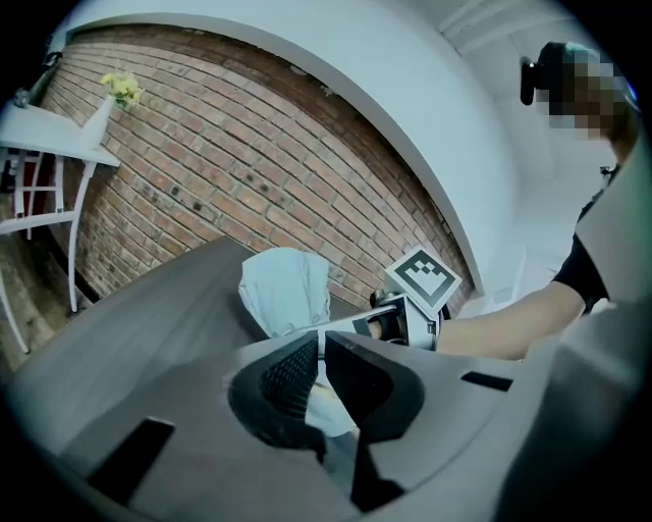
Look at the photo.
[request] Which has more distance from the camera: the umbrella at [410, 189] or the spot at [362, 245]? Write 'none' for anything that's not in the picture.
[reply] none
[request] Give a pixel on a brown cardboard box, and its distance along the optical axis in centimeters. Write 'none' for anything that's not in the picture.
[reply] none
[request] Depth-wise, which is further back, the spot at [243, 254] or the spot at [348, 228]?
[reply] the spot at [348, 228]
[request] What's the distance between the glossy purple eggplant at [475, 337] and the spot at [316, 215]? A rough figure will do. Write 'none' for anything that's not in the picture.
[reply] none
